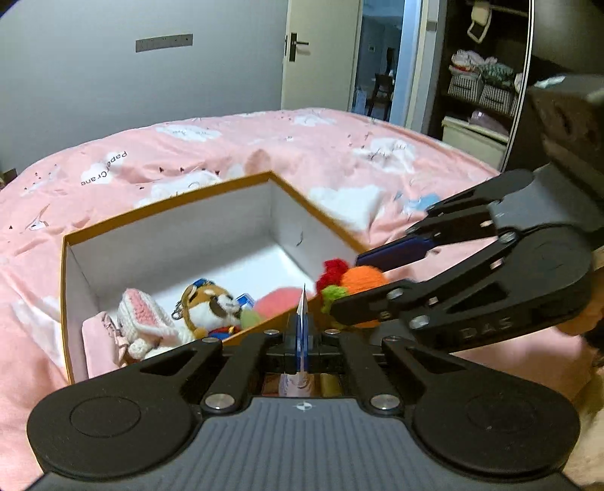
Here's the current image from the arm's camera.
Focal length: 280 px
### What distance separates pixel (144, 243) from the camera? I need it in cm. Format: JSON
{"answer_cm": 32.9}

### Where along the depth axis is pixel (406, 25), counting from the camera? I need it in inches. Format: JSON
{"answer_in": 99.7}

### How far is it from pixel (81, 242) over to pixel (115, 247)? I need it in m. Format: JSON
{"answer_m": 0.048}

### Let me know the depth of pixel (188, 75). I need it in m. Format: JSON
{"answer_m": 1.662}

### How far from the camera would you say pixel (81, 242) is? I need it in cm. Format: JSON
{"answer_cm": 26.4}

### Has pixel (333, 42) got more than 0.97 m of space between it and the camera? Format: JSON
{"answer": true}

